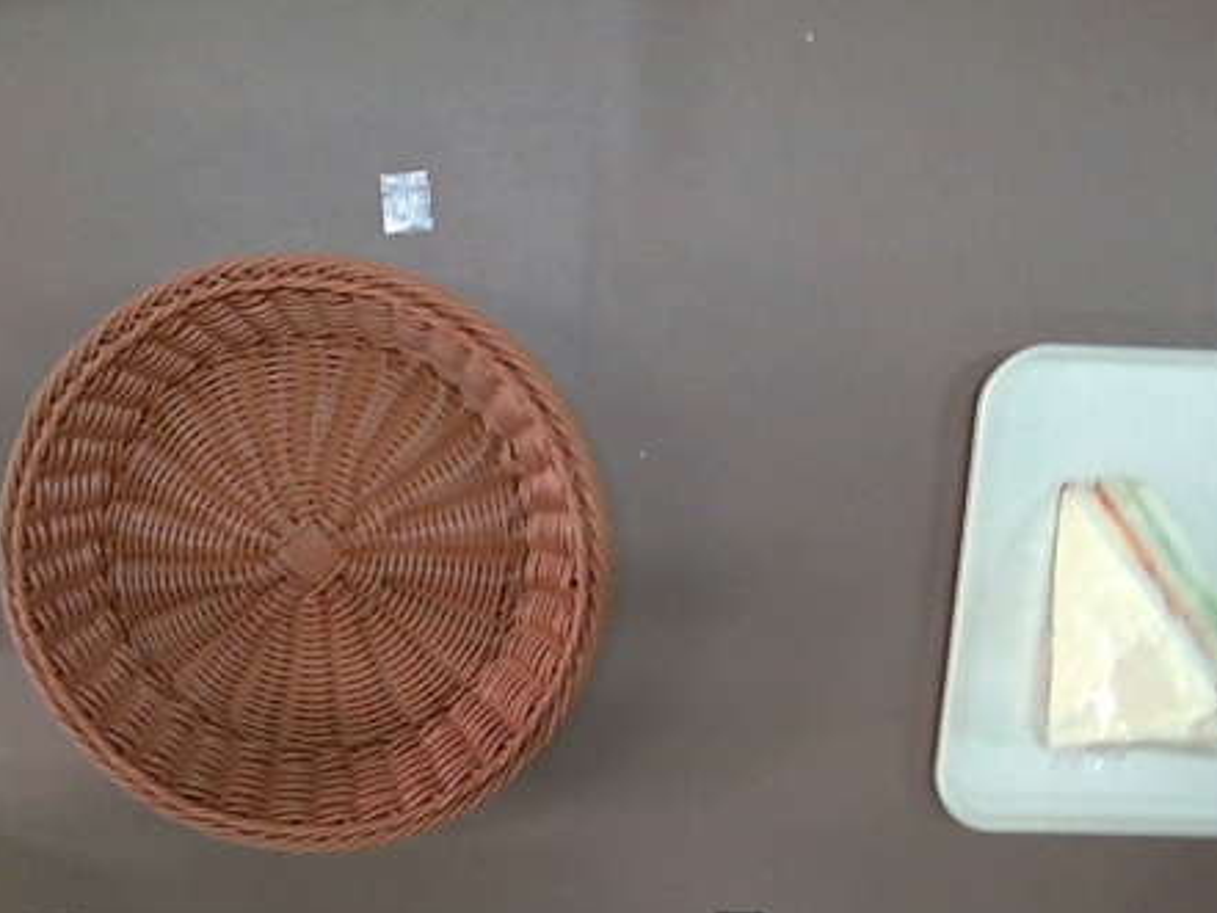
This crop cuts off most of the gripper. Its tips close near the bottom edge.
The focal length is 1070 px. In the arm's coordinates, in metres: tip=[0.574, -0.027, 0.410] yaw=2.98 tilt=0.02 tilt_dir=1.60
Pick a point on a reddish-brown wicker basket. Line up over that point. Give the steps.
Reddish-brown wicker basket: at (302, 550)
Spot straight below the gripper: (440, 501)
Offset right in the picture ~ -0.073 m
Offset up in the picture ~ -0.025 m
Picture right, in the arm's axes = (cos(yaw), sin(yaw)) = (cos(2.98), sin(2.98)) = (-0.987, 0.161)
Picture up, in the arm's axes = (-sin(yaw), cos(yaw)) = (-0.161, -0.987)
Move = offset right * picture right + offset up * picture up = -0.073 * (-0.987, 0.161) + (-0.025) * (-0.161, -0.987) = (0.076, 0.013) m
Target = tip + move = (0.574, -0.027) + (0.076, 0.013) = (0.650, -0.014) m
Distance to move = sqrt(0.076**2 + 0.013**2) = 0.077 m
Already lined up (within 0.02 m)? 0.077 >= 0.02, so no
